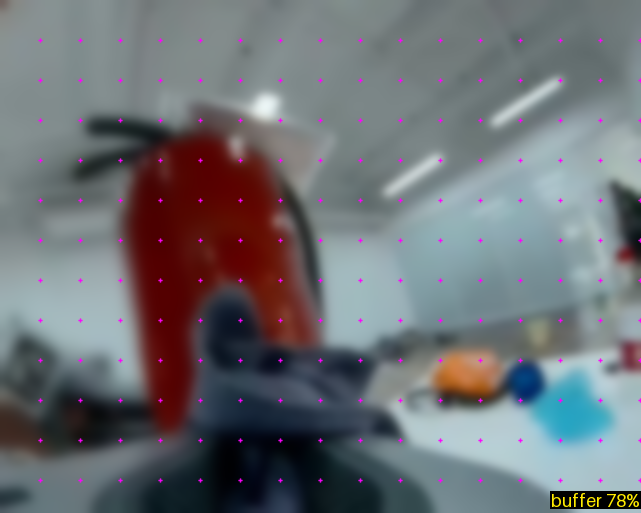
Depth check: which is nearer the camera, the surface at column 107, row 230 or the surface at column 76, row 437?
the surface at column 76, row 437
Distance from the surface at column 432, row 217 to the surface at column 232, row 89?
14 feet
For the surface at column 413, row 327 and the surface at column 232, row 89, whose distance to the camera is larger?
the surface at column 413, row 327
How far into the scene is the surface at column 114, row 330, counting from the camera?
8 feet
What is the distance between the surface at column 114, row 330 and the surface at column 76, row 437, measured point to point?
11 feet
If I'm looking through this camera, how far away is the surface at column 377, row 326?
16 feet
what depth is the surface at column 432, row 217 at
16 feet
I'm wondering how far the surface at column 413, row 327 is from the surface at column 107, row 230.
20 feet
